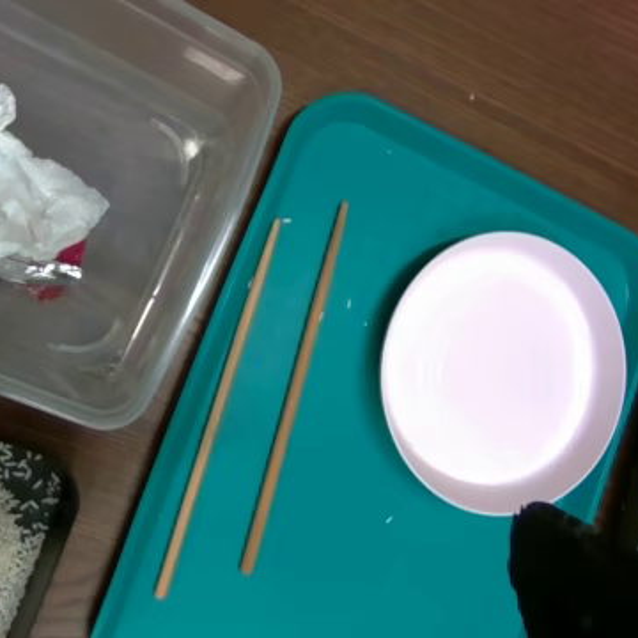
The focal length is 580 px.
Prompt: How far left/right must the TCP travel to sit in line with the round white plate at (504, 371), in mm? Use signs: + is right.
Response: 182

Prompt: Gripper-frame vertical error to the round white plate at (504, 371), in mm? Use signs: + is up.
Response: -133

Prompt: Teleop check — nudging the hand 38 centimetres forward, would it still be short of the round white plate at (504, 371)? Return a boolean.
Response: false

